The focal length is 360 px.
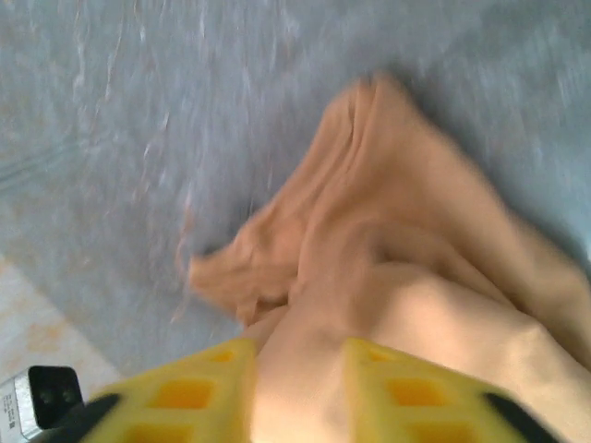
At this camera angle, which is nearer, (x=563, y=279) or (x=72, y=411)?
(x=563, y=279)

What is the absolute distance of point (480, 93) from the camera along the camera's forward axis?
0.361 ft

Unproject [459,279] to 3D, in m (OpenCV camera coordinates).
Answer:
(0.060, 0.023, 0.134)

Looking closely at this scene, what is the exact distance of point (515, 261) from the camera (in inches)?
4.79

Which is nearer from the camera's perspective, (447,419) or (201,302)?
(447,419)

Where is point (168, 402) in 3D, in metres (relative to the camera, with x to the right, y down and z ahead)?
(-0.025, 0.036, 0.069)

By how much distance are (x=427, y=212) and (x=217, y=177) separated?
0.112 metres

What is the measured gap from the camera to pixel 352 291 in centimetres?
14.8

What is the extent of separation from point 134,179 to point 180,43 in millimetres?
112

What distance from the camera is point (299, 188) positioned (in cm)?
16.8

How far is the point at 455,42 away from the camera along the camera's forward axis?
106 millimetres

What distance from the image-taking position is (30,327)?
603 millimetres

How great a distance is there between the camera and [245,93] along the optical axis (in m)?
0.156

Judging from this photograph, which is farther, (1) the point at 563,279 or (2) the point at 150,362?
(2) the point at 150,362

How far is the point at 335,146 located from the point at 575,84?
7.8 centimetres

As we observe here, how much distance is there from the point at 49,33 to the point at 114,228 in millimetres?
149

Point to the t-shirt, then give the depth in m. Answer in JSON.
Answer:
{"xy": [416, 278], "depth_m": 0.135}

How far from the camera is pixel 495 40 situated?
0.331 ft
